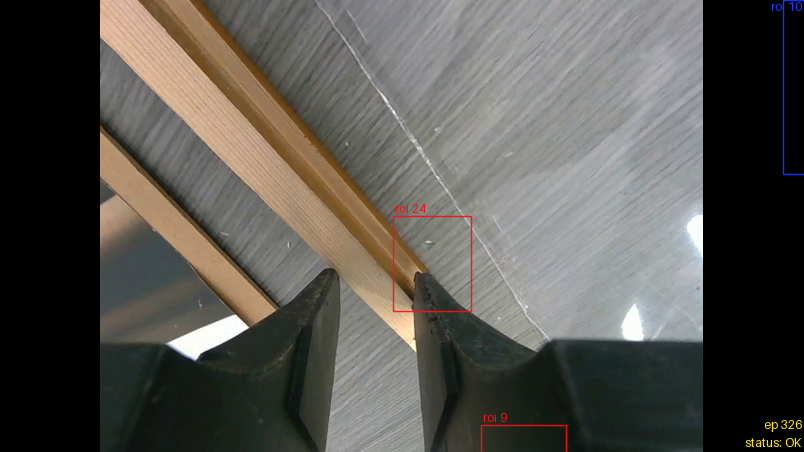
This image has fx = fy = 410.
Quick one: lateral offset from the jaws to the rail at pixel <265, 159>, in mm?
32 millimeters left or so.

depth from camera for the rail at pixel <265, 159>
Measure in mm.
Approximately 121 millimeters.

